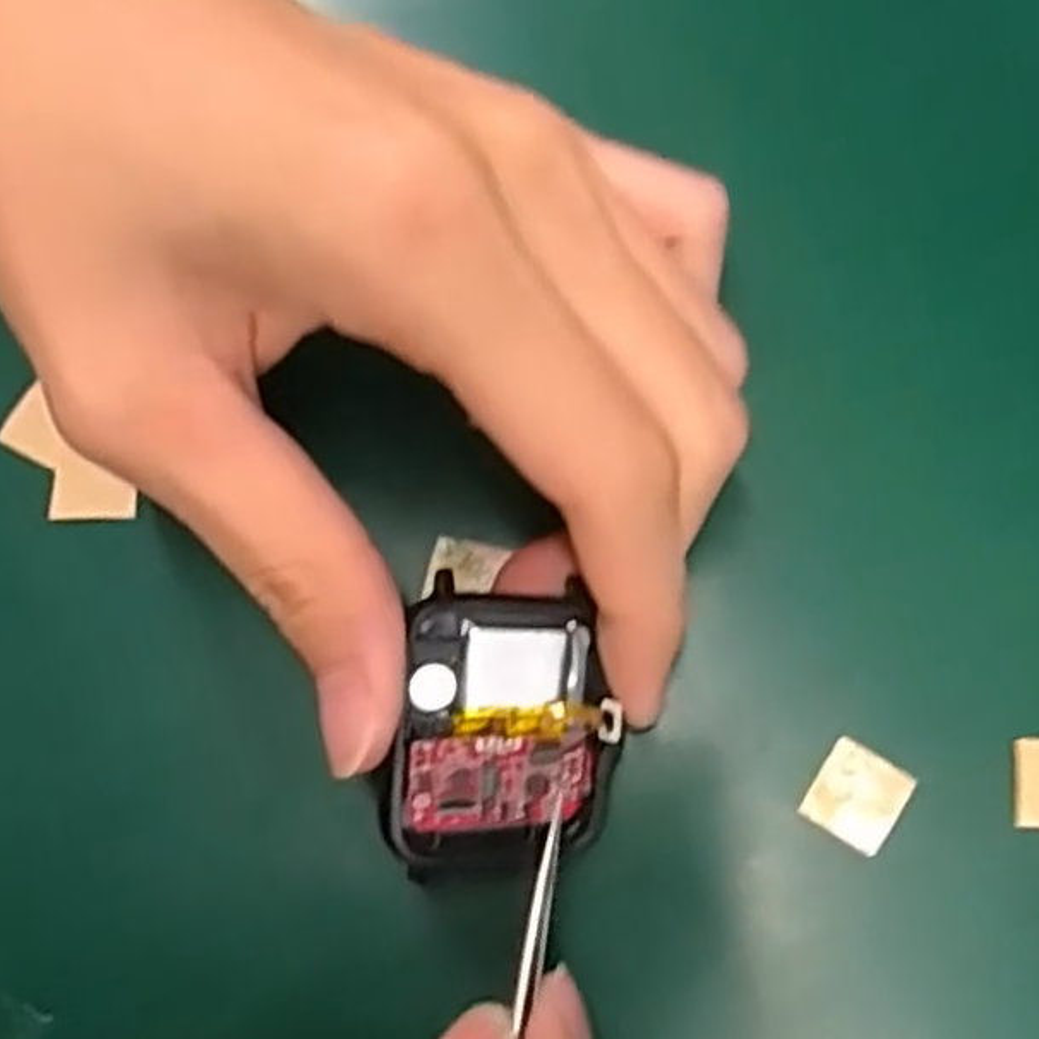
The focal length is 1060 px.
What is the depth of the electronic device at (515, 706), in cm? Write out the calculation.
Edge pixels: (448, 569), (448, 872)
True span ≈ 5.0 cm
Span in pixels = 872 - 569 = 303 px
Depth = focal length * true span / span in pixels = 1060 * 5.0 / 303 = 17.5 cm
